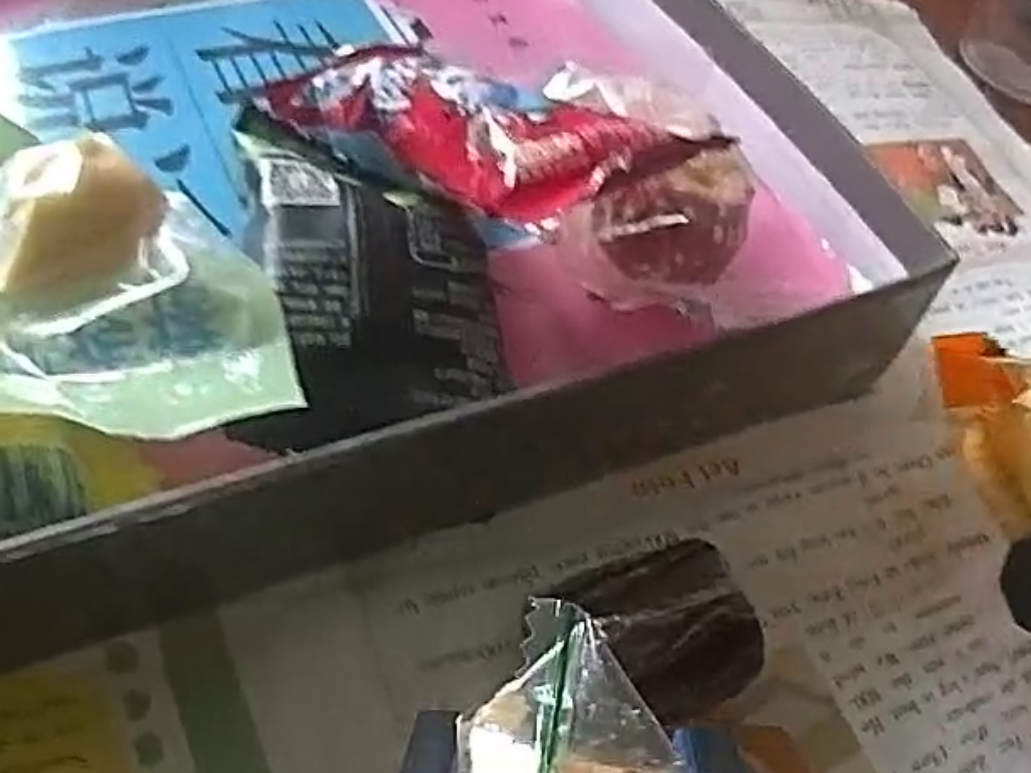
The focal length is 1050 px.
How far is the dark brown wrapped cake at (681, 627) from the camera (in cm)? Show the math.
Real span ~ 2.9 cm
Opposite edges: (617, 557), (742, 693)
Span in pixels = sqrt((742 - 617)**2 + (693 - 557)**2) = 185 px
Distance = focal length * real span / span in pixels = 1050 * 2.9 / 185 = 16.5 cm
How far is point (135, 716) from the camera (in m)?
0.149
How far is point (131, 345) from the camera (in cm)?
14.9
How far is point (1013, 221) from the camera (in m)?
0.295
